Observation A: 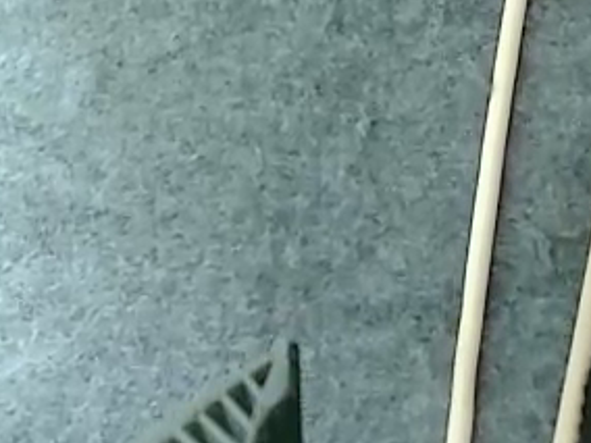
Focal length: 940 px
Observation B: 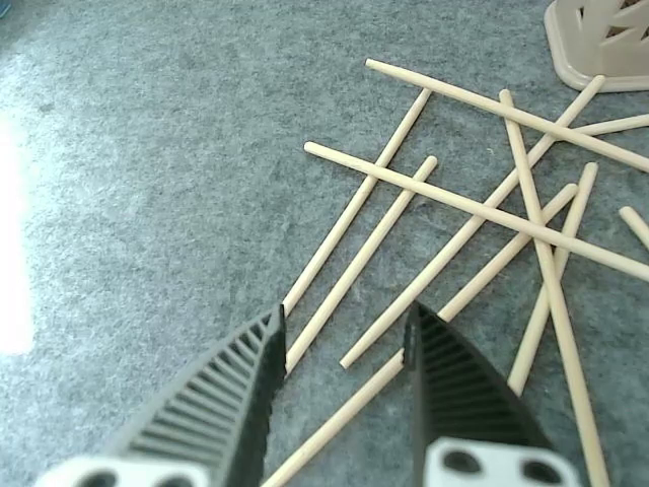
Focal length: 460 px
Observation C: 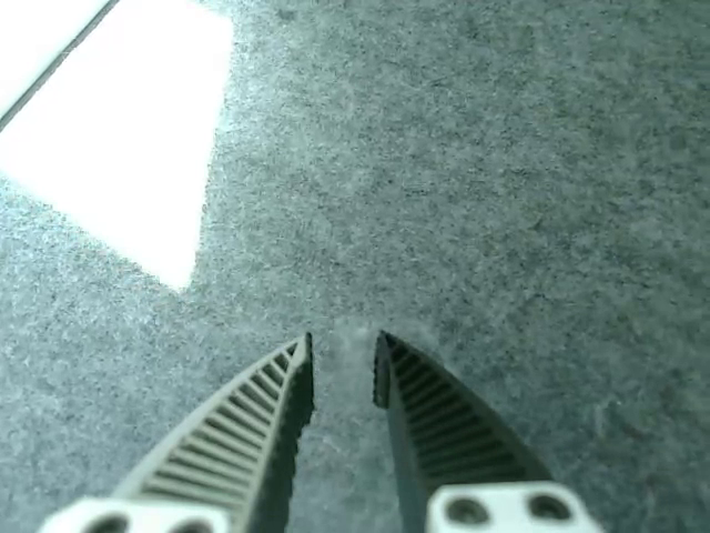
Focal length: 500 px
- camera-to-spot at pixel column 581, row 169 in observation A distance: 0.23 m.
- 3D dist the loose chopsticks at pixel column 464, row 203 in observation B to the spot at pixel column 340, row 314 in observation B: 0.08 m.
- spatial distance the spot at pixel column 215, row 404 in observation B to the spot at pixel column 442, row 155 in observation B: 0.18 m.
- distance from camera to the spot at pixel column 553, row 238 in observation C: 0.20 m.
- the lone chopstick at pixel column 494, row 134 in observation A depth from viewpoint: 0.24 m.
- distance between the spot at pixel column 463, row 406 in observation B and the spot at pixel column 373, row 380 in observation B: 0.10 m.
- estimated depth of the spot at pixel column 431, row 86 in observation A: 0.25 m.
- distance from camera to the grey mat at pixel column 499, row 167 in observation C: 0.22 m.
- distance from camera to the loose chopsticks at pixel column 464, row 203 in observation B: 0.21 m.
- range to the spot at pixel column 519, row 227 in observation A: 0.23 m.
